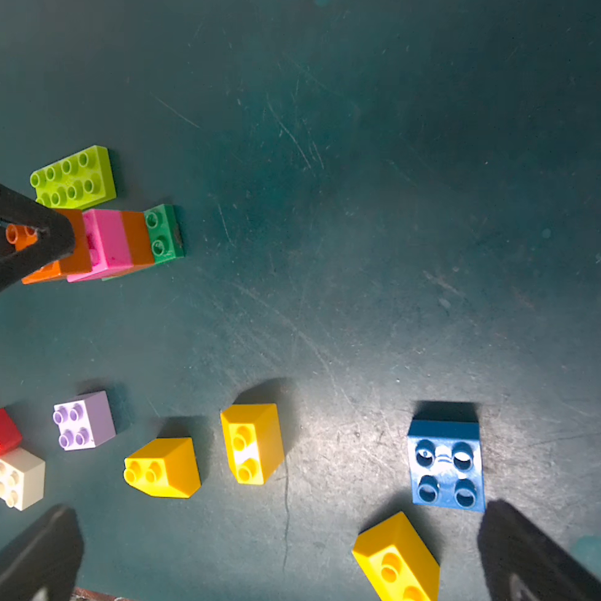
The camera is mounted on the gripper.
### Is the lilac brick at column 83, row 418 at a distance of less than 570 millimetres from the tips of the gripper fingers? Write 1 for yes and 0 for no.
1

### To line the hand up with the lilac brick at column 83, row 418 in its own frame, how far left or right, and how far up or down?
130 millimetres to the left, 110 millimetres down

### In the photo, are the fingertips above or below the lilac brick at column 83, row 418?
below

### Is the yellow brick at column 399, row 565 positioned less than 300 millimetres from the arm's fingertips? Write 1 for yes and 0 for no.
1

